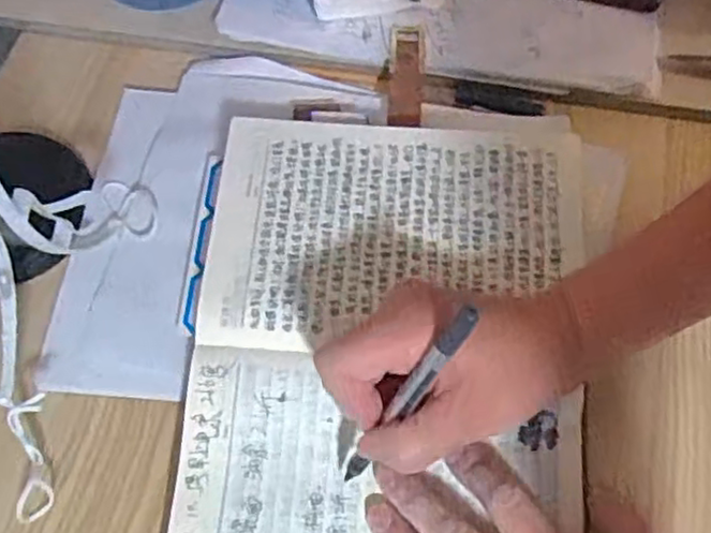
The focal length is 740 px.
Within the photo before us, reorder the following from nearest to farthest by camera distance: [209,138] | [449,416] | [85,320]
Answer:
[449,416], [85,320], [209,138]

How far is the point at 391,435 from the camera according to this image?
31.9cm

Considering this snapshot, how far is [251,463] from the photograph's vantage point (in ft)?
1.237

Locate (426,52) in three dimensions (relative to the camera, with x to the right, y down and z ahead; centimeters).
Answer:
(4.8, -14.6, 51.1)

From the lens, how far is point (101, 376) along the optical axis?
0.412 m

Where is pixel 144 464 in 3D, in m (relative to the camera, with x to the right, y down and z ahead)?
(-0.113, 0.107, 0.397)

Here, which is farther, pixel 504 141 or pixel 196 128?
pixel 196 128

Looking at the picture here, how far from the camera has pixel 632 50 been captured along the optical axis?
51.0 centimetres

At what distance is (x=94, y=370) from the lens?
0.414m

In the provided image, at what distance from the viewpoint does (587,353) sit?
0.341m

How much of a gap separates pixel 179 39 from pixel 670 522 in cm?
44.0

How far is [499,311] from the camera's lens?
1.121ft

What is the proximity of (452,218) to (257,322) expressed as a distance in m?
0.123

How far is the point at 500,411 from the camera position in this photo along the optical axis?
33.0 cm

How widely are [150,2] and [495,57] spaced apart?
0.827ft

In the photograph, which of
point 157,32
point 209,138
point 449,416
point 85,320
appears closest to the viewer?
point 449,416

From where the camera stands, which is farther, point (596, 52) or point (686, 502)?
point (596, 52)

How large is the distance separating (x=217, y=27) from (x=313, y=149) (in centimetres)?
15.1

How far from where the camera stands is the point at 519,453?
377mm

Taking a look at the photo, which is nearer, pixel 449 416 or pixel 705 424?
pixel 449 416

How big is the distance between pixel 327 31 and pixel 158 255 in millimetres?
204

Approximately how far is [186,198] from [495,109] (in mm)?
210

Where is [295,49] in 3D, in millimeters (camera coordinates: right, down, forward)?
(-41, -150, 519)
